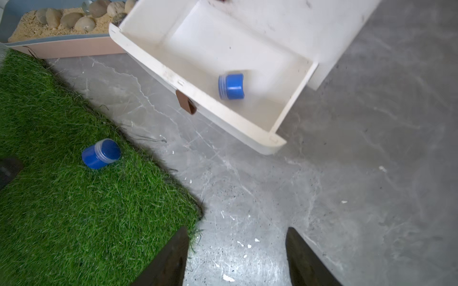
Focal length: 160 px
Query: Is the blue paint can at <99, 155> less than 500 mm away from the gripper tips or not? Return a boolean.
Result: True
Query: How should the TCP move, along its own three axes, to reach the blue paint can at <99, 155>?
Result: Left by 198 mm, down by 31 mm, forward by 138 mm
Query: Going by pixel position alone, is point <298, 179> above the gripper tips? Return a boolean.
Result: True
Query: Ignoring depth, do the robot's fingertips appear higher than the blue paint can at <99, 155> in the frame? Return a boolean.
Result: False
